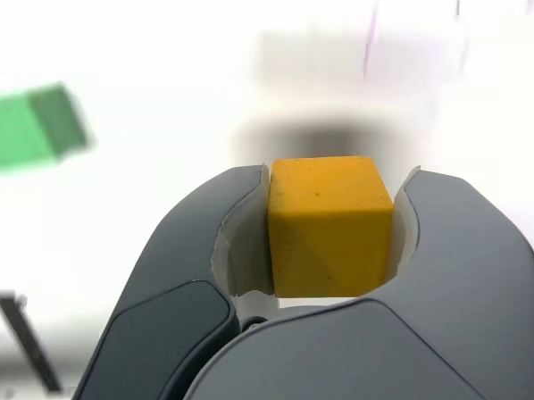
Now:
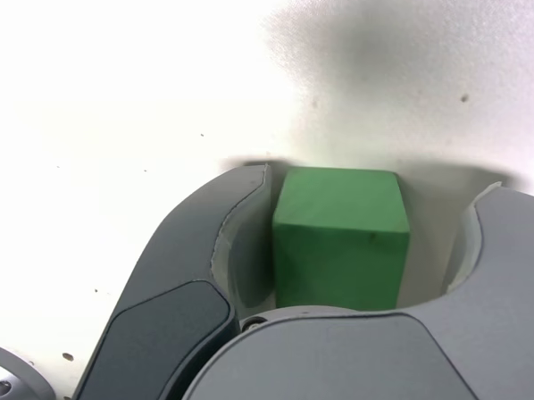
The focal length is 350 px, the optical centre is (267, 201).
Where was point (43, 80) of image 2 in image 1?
out of view
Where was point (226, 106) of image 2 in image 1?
out of view
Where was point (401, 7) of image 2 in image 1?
out of view
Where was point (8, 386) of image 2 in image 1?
out of view
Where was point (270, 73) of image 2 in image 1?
out of view
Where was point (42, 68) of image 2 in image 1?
out of view
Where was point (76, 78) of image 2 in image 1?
out of view
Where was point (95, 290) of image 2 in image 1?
out of view
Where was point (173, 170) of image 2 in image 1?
out of view
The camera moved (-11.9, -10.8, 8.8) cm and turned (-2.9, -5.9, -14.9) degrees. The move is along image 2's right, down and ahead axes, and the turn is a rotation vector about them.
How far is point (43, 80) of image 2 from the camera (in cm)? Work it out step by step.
In image 1: out of view, so can't triangulate
Estimated depth ≈ 13.9 cm
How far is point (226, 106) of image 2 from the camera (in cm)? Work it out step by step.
In image 1: out of view, so can't triangulate
Estimated depth ≈ 13.0 cm
